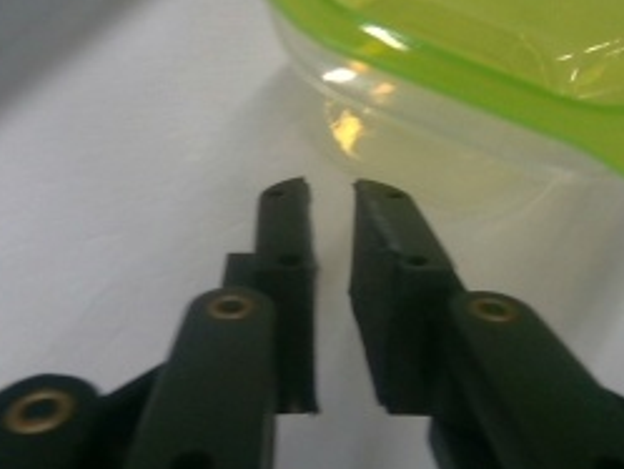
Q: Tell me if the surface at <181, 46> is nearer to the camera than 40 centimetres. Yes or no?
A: yes
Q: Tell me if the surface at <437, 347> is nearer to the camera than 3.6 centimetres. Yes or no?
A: no
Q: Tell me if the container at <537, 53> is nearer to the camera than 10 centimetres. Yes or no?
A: no
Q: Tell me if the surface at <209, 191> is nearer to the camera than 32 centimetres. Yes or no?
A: yes
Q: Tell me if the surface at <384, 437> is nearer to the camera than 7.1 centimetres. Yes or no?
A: no
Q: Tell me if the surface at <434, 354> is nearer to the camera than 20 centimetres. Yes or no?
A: yes
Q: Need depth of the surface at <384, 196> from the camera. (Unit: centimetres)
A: Somewhere near 10.5 centimetres.
